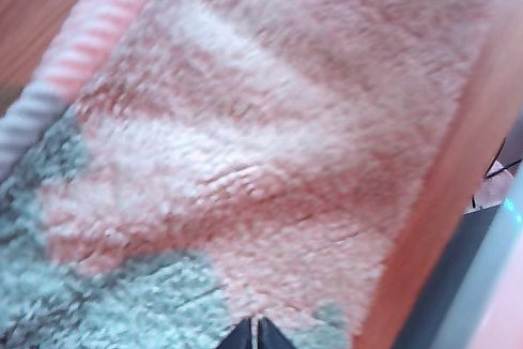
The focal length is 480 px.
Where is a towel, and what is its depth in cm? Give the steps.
Position in the image: (232, 173)
Endpoints: (79, 93), (363, 331)
Span in the image = sqrt((363 - 79)^2 + (331 - 93)^2) = 371 px
Real span ≈ 13.2 cm
Distance = focal length * real span / span in the image = 480 * 13.2 / 371 = 17.1 cm
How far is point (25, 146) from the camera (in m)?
0.143
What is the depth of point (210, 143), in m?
0.164
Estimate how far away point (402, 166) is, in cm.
20.1
